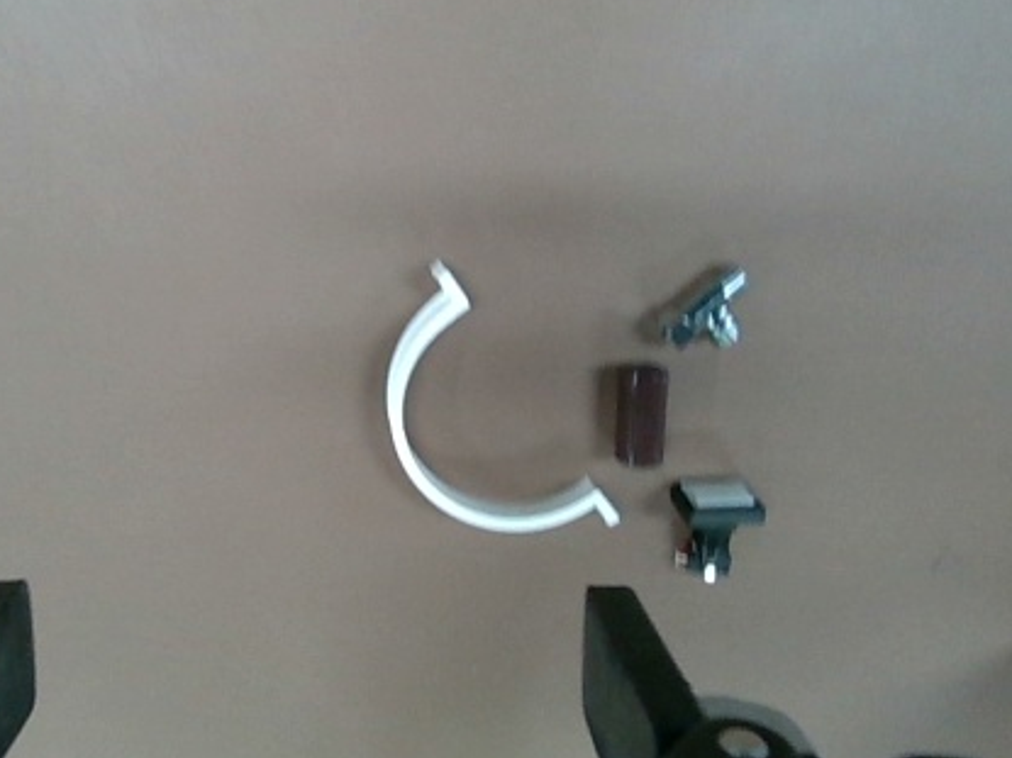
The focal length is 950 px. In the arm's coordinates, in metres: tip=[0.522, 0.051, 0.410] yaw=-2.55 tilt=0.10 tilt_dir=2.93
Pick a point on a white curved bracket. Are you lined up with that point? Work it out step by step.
White curved bracket: pixel (447, 308)
Where the gripper would land: (302, 279)
Gap right in the image ≈ 0.086 m
Gap up in the image ≈ -0.018 m
Image right, in the arm's axes = (cos(yaw), sin(yaw)) = (cos(-2.55), sin(-2.55)) = (-0.830, -0.558)
Image up, in the arm's axes = (-sin(yaw), cos(yaw)) = (0.558, -0.830)
Move = gap right · image right + gap up · image up = 0.086 · (-0.830, -0.558) + (-0.018) · (0.558, -0.830) = (-0.081, -0.033) m
Goal = tip + move = (0.522, 0.051) + (-0.081, -0.033) = (0.441, 0.018) m
Length of the move = √((-0.081)² + (-0.033)²) = 0.087 m
Lined up (within 0.02 m)? 0.087 ≥ 0.02, so no
